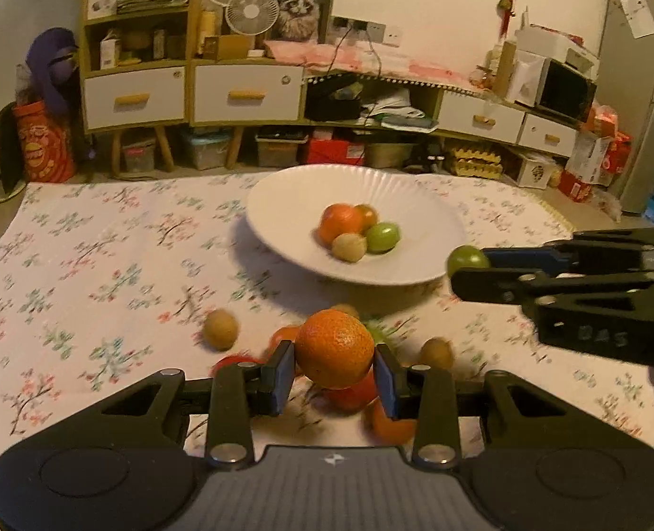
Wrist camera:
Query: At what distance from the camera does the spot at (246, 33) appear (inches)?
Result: around 40.4 inches
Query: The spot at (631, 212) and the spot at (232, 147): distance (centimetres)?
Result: around 241.4 centimetres
